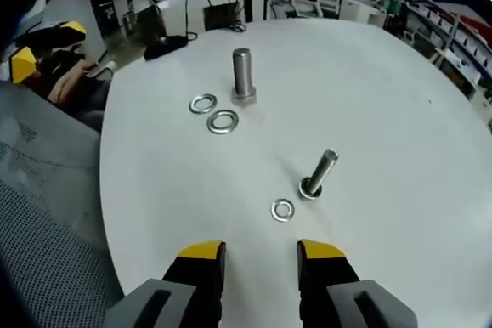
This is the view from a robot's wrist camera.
The small steel washer @ (x=280, y=217) is approximately 0.02 m in width.
The distance from the camera to the small steel washer @ (x=280, y=217) is 0.14 m.
